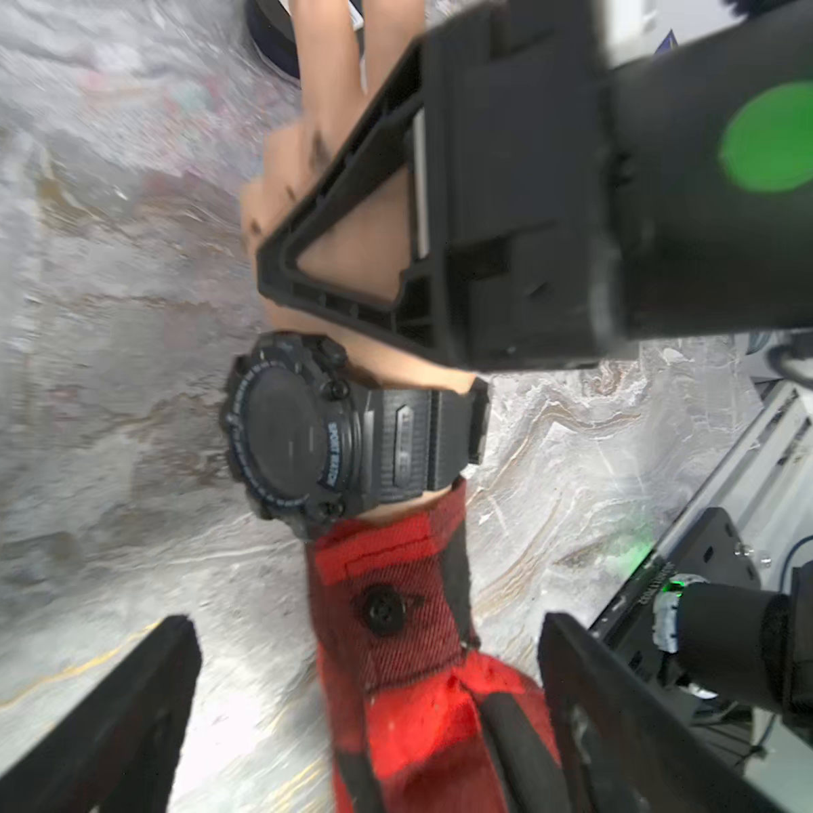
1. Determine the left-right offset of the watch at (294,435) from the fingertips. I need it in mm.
Roughly 24mm to the left.
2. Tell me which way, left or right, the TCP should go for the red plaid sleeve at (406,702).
I'd say right.
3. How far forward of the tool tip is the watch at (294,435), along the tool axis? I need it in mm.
Still 59mm.
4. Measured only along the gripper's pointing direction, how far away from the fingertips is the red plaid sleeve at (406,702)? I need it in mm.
Something like 19mm.
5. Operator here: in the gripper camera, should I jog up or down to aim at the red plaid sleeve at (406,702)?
Move the hand down.
